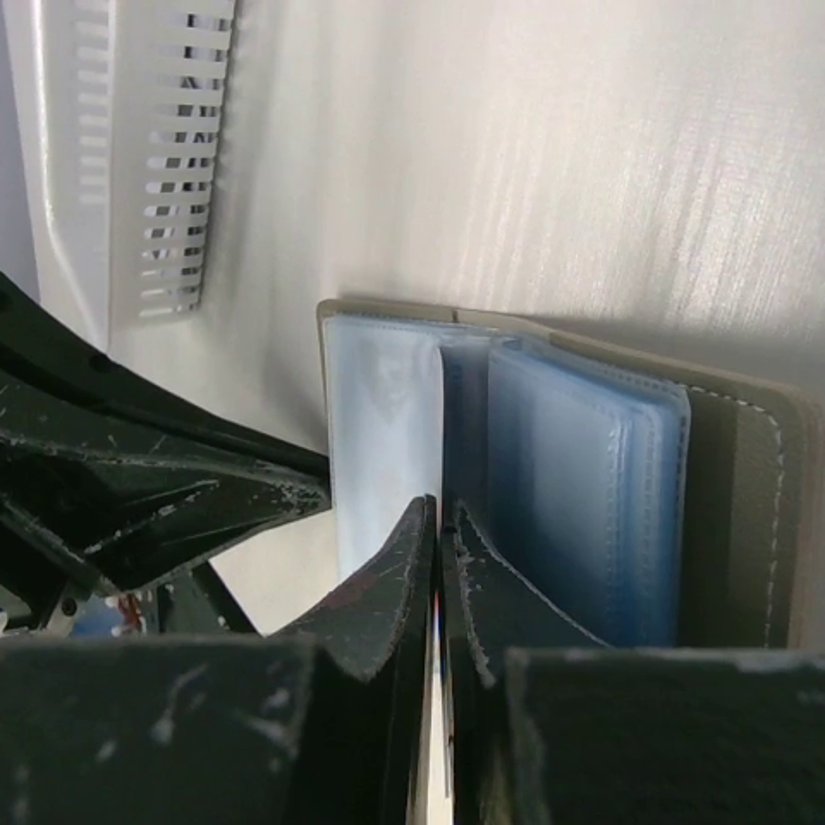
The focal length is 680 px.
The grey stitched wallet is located 6.9cm from the end effector's fingertips.
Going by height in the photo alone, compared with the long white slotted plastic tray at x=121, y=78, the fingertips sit lower.
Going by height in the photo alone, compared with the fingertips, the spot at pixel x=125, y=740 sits lower.
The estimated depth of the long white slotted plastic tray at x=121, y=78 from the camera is 20.5cm.
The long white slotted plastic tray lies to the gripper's left.
